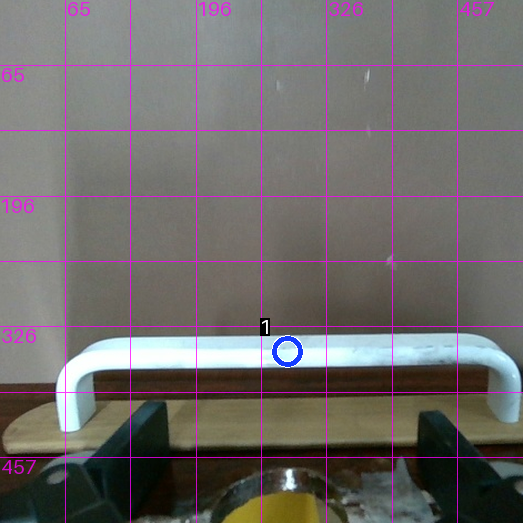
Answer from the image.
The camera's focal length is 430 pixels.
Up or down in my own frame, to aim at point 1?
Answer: up
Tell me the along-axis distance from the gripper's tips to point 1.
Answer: approximately 1.3 centimetres
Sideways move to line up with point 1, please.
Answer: left by 0.4 centimetres
